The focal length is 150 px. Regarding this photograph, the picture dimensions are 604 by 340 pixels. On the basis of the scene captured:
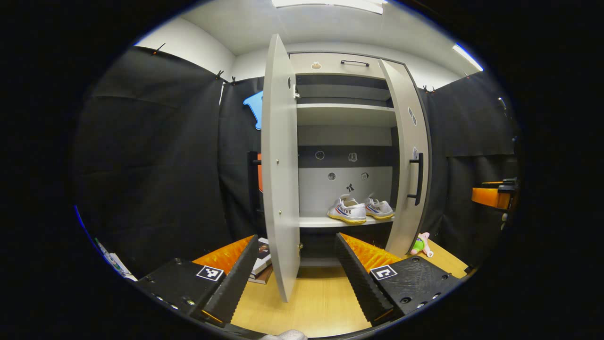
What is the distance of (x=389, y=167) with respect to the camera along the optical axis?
26.55 inches

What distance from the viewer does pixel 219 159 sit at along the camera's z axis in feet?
2.86

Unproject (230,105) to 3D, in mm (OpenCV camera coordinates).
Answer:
(-483, -524, 877)

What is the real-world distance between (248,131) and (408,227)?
1.01m

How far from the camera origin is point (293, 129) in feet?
1.28

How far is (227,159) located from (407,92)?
1.01 meters

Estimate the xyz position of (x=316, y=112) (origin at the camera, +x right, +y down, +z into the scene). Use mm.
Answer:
(57, -237, 488)

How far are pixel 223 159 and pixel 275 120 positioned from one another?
31.15 inches

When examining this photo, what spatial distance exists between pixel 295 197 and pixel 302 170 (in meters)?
0.33

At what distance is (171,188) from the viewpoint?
553 mm

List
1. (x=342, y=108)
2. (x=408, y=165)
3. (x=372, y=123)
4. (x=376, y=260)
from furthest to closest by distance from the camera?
(x=372, y=123) > (x=342, y=108) > (x=408, y=165) > (x=376, y=260)

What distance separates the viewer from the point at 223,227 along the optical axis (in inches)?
33.26

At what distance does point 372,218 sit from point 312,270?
14.84 inches

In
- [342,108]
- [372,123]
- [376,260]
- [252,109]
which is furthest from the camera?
[252,109]

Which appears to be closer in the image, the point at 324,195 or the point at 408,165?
the point at 408,165

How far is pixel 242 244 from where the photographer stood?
11.7 centimetres

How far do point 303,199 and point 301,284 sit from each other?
454 millimetres

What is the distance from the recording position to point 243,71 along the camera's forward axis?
1.09 m

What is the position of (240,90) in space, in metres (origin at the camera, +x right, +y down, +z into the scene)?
(-0.435, -0.669, 0.883)

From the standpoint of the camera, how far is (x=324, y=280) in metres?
0.46

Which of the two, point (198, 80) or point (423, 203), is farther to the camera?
point (198, 80)

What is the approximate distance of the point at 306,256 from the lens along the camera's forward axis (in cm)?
50.3

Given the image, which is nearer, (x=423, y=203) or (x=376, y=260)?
(x=376, y=260)
